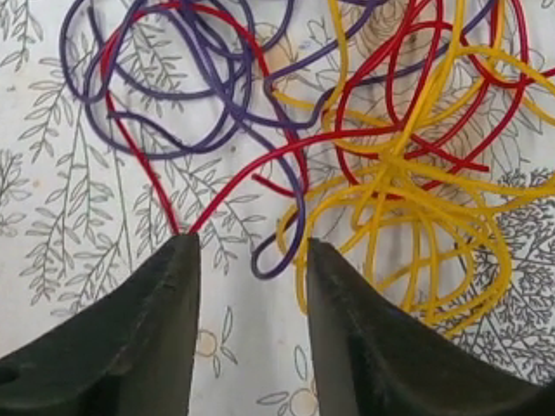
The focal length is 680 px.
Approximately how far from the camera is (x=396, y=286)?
0.212 metres

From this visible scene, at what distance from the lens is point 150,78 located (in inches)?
8.00

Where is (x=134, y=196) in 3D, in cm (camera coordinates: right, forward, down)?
(-4.4, 20.8, -0.4)

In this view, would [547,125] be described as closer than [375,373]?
No

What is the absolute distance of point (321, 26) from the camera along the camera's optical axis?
0.661 feet

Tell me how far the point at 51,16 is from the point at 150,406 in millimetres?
152

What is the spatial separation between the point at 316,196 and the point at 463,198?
0.045m

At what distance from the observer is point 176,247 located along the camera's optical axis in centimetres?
13.3

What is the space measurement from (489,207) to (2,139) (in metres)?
0.149

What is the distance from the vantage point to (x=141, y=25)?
201mm

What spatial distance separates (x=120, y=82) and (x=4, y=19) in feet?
0.132

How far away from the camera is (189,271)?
5.01 inches

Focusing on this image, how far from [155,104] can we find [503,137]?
4.17 inches

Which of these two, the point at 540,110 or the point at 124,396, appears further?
the point at 540,110

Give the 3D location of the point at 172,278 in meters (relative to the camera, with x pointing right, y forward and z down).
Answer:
(-0.018, 0.114, 0.012)

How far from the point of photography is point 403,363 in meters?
0.081

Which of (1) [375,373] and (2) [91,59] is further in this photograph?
(2) [91,59]

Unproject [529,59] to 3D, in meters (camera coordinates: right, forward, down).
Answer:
(0.075, 0.203, -0.044)

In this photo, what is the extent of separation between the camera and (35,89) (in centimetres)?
20.4

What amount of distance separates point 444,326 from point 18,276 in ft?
0.437

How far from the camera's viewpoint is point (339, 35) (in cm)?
17.2
